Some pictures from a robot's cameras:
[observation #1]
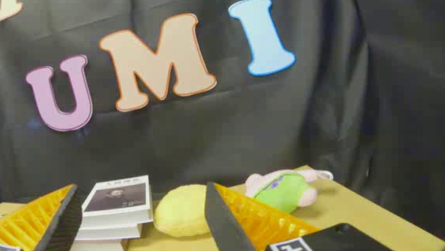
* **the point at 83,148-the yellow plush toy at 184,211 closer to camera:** The yellow plush toy at 184,211
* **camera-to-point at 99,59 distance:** 84.4 cm
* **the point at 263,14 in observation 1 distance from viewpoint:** 84.5 cm
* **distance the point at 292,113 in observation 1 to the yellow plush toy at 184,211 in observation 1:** 53.7 cm
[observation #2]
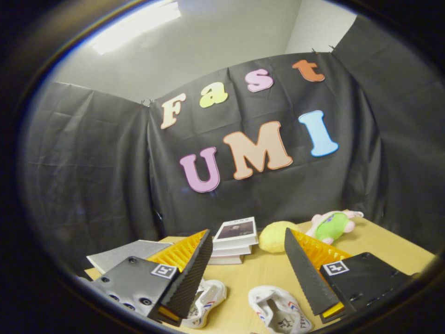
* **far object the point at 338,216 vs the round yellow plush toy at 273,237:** The round yellow plush toy at 273,237
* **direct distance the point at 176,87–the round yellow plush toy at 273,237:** 157.3 cm
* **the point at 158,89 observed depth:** 130.1 cm
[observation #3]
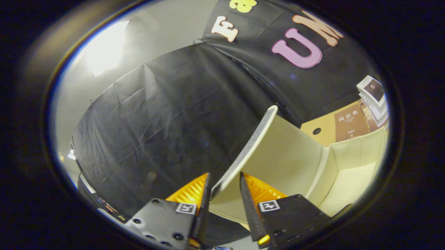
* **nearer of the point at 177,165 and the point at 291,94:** The point at 177,165
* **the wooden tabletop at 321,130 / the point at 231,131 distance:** 55.8 cm
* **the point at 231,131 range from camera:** 69.8 cm
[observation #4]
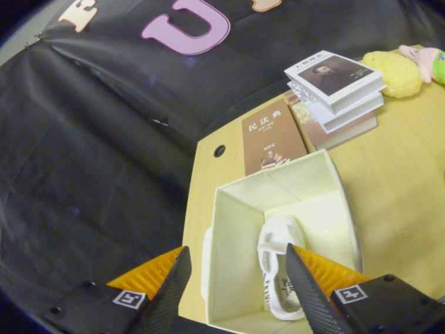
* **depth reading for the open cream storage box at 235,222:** 32.9 cm
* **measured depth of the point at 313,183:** 29.8 cm
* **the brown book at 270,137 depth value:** 50.7 cm
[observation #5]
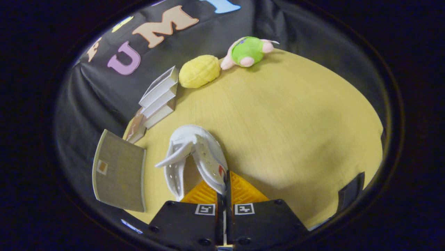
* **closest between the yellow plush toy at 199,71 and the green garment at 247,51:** The green garment
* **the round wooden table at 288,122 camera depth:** 17.7 cm
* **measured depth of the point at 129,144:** 26.6 cm
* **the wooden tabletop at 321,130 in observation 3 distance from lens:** 47.8 cm
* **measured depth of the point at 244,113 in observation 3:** 74.7 cm
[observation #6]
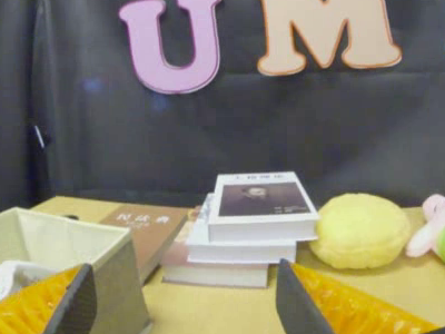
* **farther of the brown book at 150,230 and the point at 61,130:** The point at 61,130
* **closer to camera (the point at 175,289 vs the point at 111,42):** The point at 175,289
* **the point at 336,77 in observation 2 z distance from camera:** 64.3 cm
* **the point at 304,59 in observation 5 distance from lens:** 24.7 cm
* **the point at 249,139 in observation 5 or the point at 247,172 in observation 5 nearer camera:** The point at 247,172 in observation 5
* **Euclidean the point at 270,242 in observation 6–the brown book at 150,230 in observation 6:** 24.1 cm
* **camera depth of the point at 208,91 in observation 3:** 73.2 cm
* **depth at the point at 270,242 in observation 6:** 52.5 cm
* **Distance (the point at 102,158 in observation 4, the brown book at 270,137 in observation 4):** 63.5 cm
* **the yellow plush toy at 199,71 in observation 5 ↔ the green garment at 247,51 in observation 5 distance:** 16.6 cm
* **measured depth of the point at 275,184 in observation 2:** 84.0 cm
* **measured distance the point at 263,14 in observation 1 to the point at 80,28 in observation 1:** 71.3 cm
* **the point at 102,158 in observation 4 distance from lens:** 66.7 cm
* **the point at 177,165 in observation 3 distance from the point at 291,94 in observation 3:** 95.9 cm
